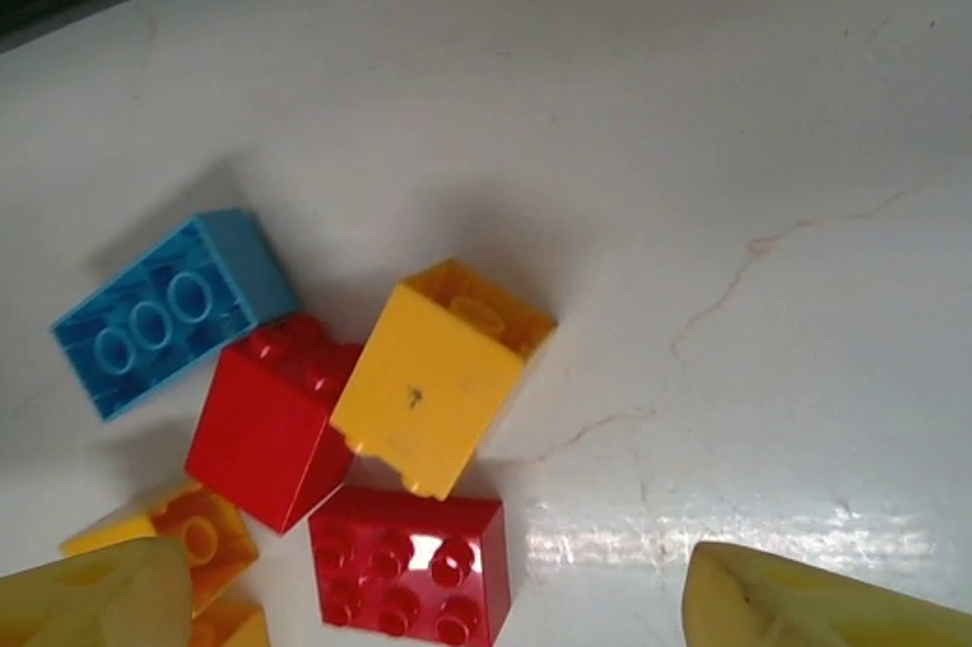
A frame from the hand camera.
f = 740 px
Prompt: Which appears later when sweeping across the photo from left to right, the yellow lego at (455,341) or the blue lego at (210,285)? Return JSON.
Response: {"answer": "the yellow lego"}

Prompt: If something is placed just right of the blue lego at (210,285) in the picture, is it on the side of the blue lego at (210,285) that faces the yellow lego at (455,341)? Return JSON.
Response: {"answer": "yes"}

